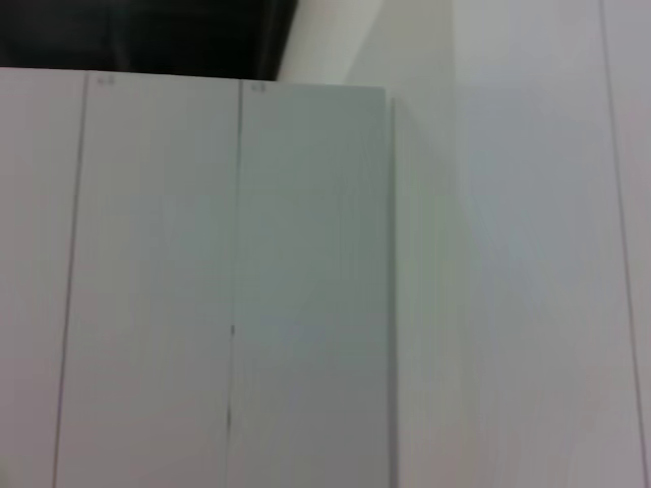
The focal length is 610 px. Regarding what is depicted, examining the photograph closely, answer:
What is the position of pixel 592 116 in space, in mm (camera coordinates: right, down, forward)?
(297, -149, 711)

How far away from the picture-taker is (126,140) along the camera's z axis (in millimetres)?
1428

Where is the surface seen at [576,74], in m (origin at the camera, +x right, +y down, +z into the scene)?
(0.292, -0.206, 0.745)

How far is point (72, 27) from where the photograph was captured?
4735 millimetres

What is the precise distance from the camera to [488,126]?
970 mm

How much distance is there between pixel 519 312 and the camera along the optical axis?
863mm

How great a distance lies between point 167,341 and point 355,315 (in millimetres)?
422

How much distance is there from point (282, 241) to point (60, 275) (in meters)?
0.487

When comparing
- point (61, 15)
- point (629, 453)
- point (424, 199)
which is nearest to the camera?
point (629, 453)

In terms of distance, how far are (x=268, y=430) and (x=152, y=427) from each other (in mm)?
247

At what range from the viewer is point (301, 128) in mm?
1482

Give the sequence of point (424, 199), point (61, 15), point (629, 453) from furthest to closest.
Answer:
point (61, 15), point (424, 199), point (629, 453)

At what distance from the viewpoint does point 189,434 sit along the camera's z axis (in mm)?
1334

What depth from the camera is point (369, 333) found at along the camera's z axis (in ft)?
4.628

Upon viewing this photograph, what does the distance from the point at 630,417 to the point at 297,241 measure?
89.8 centimetres

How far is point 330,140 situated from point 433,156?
14.26 inches

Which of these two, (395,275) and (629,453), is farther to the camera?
(395,275)

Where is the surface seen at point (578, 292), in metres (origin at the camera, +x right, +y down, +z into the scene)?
(0.290, 0.055, 0.733)

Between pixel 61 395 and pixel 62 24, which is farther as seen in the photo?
pixel 62 24

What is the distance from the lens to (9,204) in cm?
136.5

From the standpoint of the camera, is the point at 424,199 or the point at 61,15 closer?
the point at 424,199

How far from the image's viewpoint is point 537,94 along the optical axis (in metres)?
0.830

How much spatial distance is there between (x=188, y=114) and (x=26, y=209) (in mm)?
415
